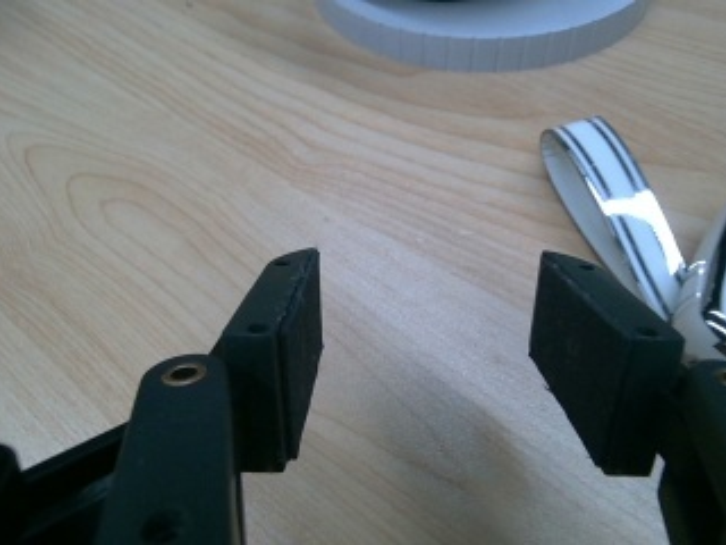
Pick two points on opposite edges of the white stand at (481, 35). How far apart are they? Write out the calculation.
True size ≈ 12.3 cm
Edge pixels: (343, 35), (625, 35)
Size in pixels = 625 − 343 = 282 px
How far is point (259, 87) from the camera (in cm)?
20.8
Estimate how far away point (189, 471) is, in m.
0.051
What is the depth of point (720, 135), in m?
0.178
